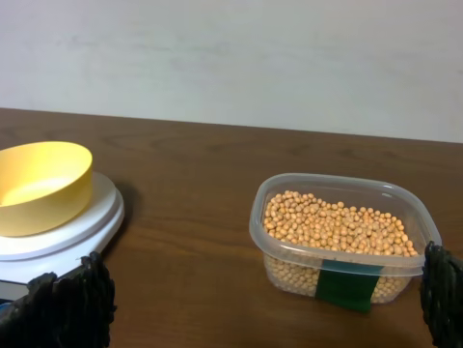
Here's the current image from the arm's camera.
how far left-right is the bowl at (24, 184) relative to the hand
[1] 25.8 cm left
[2] 25.8 cm right
Answer:
[1]
How far does the hand need to go straight ahead to be even with the tub at (297, 275)?
[1] 20.5 cm
[2] 13.5 cm
[3] 47.8 cm
[4] 31.3 cm
Answer:
[2]
Is the bowl at (24, 184) still farther away than 12 cm along the line the tool tip is pointing?
[1] No
[2] Yes
Answer:
[2]
Which way should the end effector shift to line up with the tub at (297, 275), left or right?
[1] right
[2] left
Answer:
[1]
